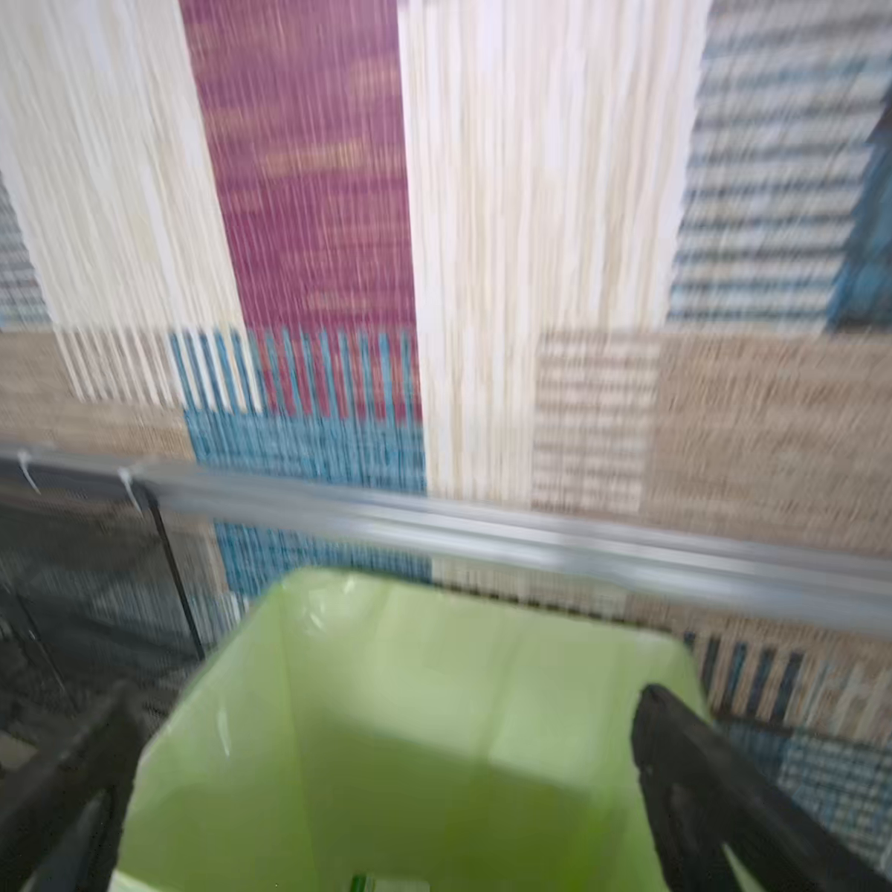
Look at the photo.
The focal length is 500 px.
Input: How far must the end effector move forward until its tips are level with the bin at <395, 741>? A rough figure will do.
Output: 8 in
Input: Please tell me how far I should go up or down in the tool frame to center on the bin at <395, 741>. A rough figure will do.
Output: down: 12 in
